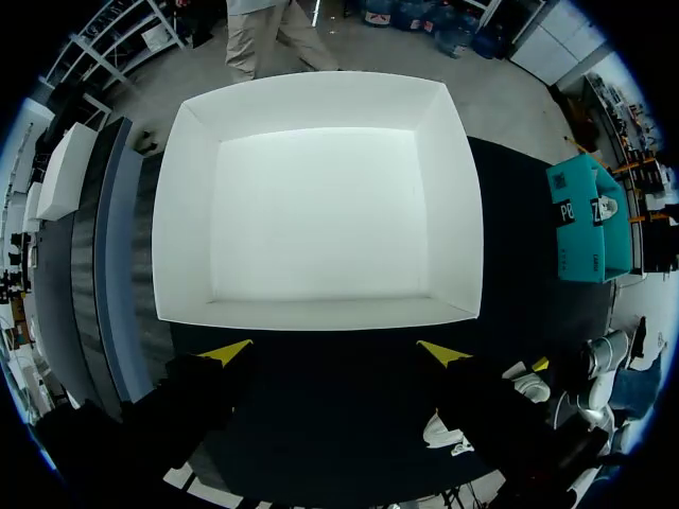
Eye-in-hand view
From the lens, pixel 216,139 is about 32.9 cm away.
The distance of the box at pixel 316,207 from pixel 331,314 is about 17.1 cm.
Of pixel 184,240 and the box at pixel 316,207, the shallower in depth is pixel 184,240.
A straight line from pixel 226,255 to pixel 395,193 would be 29.7 cm long.
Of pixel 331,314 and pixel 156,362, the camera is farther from pixel 156,362.
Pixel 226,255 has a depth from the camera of 34.4 cm.
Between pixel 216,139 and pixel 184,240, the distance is 20.5 cm.
